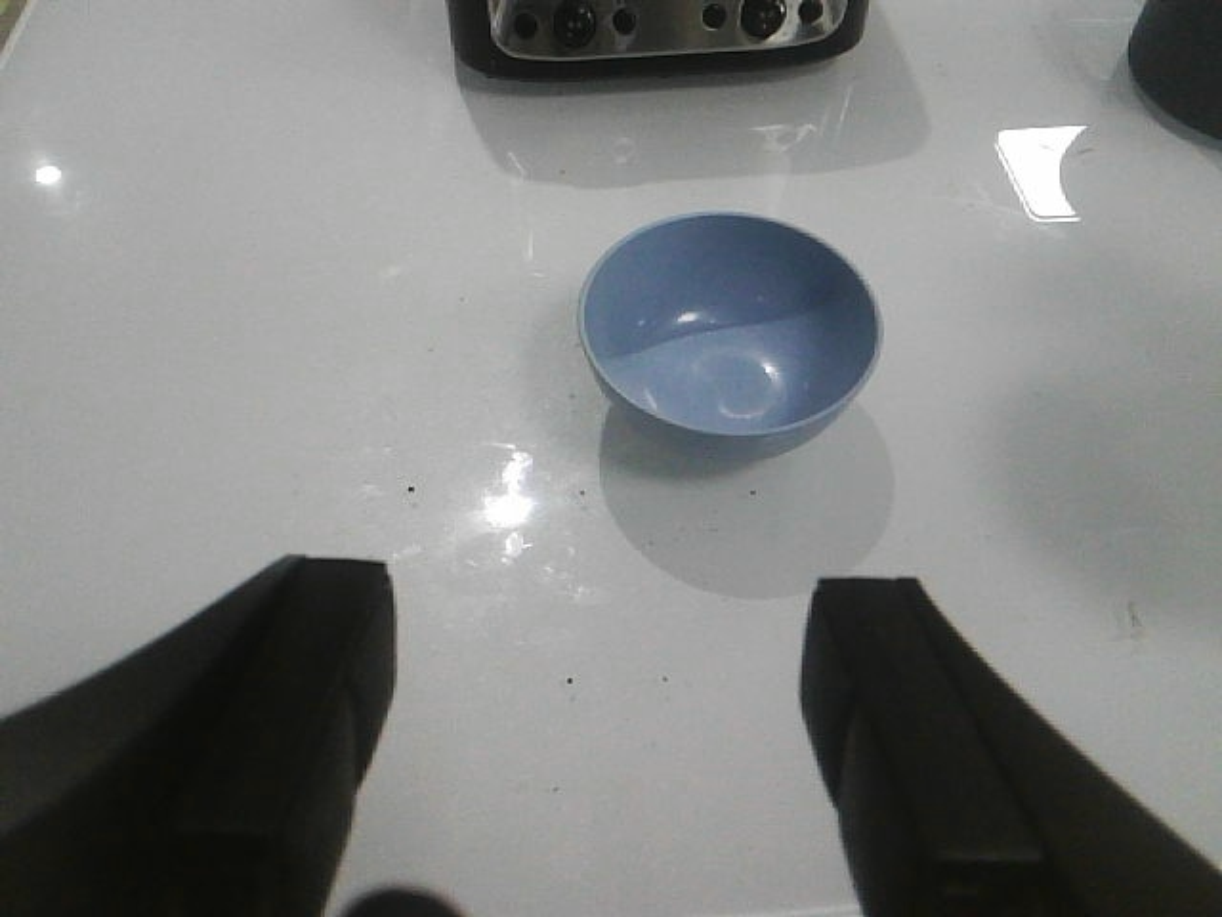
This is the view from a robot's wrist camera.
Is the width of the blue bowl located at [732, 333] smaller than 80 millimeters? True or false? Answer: False.
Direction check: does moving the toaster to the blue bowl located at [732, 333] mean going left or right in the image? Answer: Right.
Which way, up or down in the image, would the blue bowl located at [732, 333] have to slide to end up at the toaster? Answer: Up.
